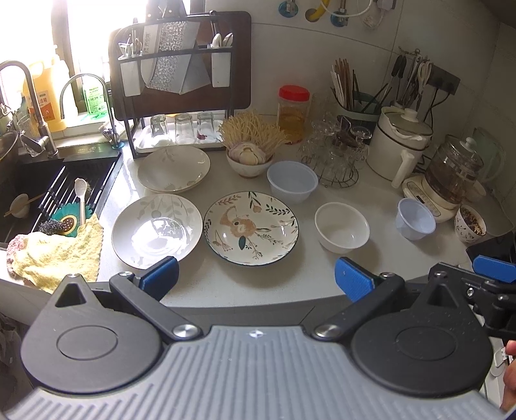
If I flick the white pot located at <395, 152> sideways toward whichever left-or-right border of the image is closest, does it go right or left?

right

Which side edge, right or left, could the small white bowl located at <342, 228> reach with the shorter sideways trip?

right

